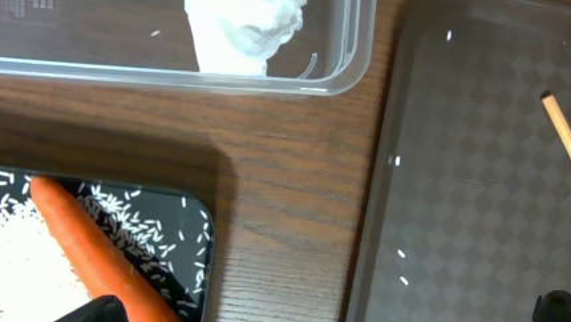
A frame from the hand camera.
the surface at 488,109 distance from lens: 27.2 centimeters
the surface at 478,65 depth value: 27.1 centimeters
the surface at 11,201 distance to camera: 27.7 centimeters
